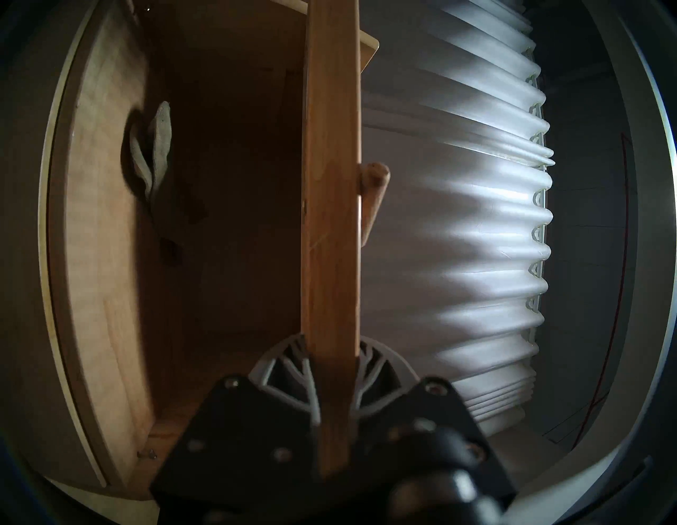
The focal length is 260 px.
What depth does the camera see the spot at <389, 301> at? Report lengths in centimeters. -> 124.8 cm
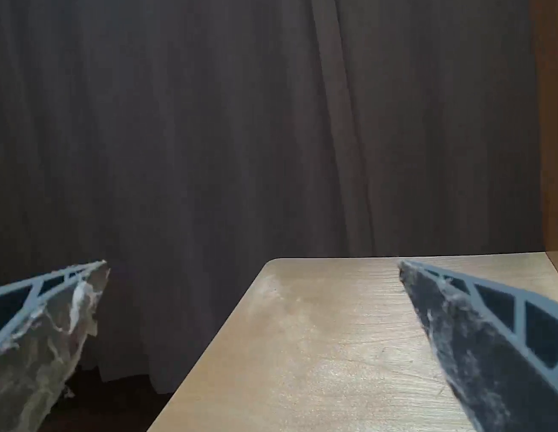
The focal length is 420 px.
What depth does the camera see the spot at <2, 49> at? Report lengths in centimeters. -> 121.1 cm
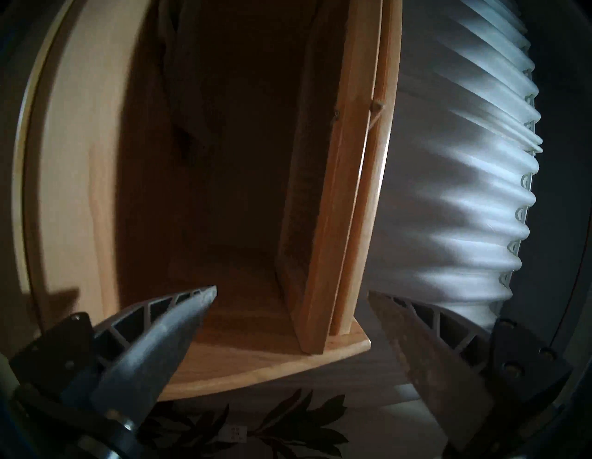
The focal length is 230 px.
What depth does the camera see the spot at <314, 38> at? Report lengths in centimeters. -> 26.7 cm
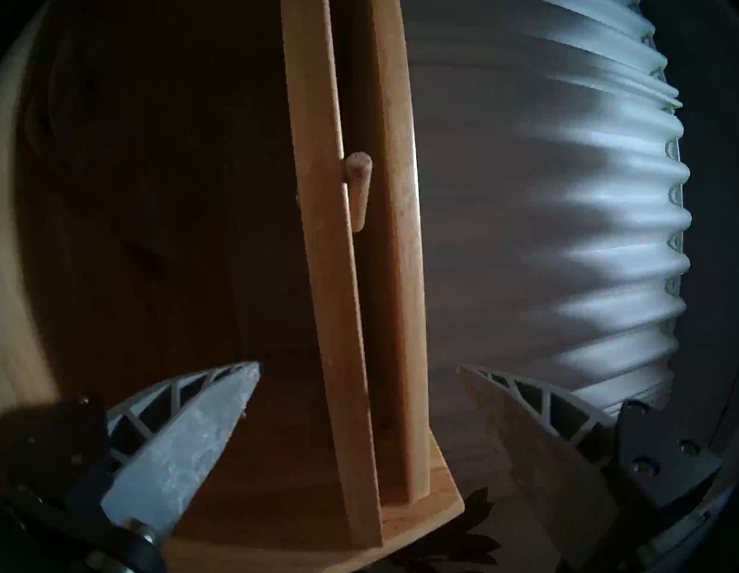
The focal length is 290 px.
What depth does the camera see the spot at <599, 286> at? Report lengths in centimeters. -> 116.8 cm
